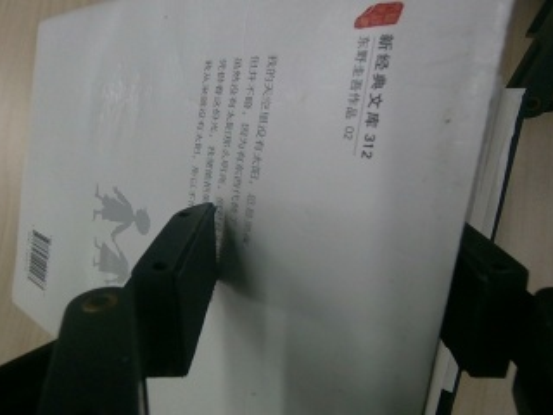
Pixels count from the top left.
From the lens, the point at (192, 121) is about 11.0 centimeters away.
Measured from the camera, the point at (299, 116) is 8.8 centimeters away.
Depth comparison of the point at (146, 177) and the point at (260, 319): the farther is the point at (146, 177).
Between the point at (299, 116) and the point at (192, 121), the distance is 3.8 centimeters.
The point at (298, 289) sits 8.8 centimeters from the camera.
In this image, the depth of the point at (139, 191) is roughly 13.3 centimeters.
From where the picture was taken, the point at (432, 106) is about 7.3 centimeters away.
